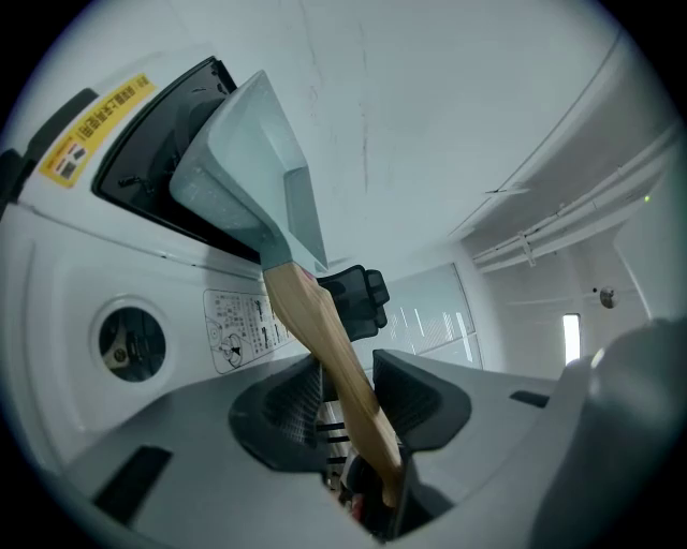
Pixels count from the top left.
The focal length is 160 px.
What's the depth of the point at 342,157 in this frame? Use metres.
Maybe 0.49 meters.
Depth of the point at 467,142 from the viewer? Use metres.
Somewhere near 0.48 meters.
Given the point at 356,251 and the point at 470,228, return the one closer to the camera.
Pretty sure it's the point at 356,251.
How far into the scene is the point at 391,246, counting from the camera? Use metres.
Depth: 1.62 meters.
